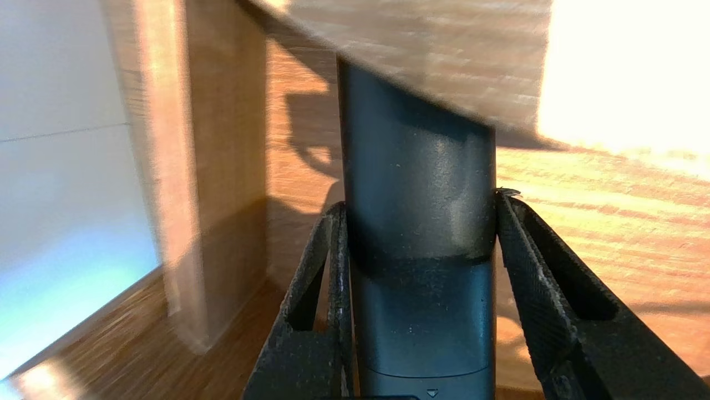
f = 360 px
I want to know how far the point at [226, 116] is from the point at [624, 221].
A. 3.1in B. 0.7in C. 1.4in D. 6.9in
D
camera to the point at [71, 368] distance pls
A. 4.7in B. 9.5in C. 6.7in D. 3.3in
A
Checking: how far is the point at [677, 278] from my camera right now?
A. 6.4in B. 3.7in
A
Give the 3D distance separating the point at [677, 278] and the point at [71, 368].
A. 9.7in B. 20.8in
A
farther from camera: the point at [226, 116] than the point at [624, 221]?
A. No B. Yes
A
How much distance lies between the point at [280, 219] and the point at [321, 113], point to point?
A. 2.4in B. 0.7in C. 1.3in D. 4.4in
A
Out of the point at [280, 219] and the point at [255, 39], which one is the farther away?
A. the point at [280, 219] B. the point at [255, 39]
A
